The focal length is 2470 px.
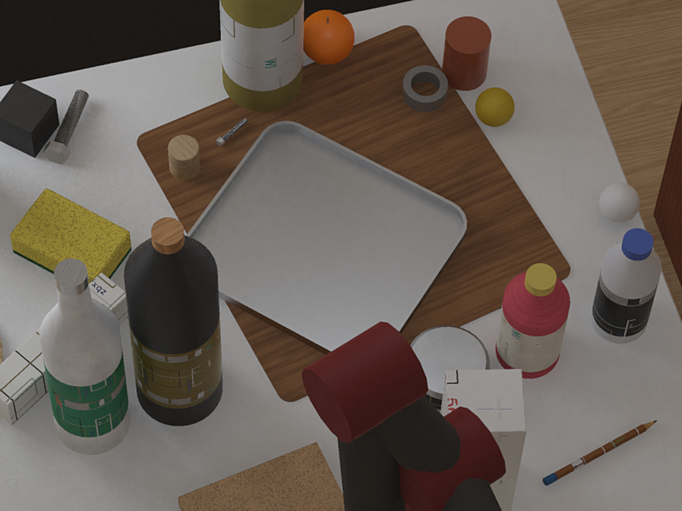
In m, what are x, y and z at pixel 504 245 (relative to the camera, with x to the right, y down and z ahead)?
(0.173, -0.010, 2.600)

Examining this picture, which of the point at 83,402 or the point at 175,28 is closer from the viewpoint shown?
the point at 83,402

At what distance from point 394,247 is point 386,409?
63.3 cm

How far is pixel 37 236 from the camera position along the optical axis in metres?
2.554

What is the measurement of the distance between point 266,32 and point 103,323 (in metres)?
0.414

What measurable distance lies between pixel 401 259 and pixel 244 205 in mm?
178

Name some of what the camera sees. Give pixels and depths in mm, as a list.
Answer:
- ball [494, 107]: 2642 mm
- bolt [231, 133]: 2656 mm

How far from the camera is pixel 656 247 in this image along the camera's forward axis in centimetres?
334.6

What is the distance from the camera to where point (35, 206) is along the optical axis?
257.3cm

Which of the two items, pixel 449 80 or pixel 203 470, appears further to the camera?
pixel 449 80

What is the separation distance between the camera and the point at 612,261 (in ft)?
8.040

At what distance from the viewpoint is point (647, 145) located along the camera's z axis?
3429 millimetres

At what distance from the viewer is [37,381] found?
8.088 feet

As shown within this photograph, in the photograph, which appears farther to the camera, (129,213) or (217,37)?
(217,37)

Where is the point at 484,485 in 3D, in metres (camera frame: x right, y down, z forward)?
(0.120, 0.193, 2.075)

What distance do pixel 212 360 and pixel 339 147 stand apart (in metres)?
0.344

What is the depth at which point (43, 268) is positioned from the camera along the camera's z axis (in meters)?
2.574

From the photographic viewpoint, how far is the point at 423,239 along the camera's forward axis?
2.599 metres
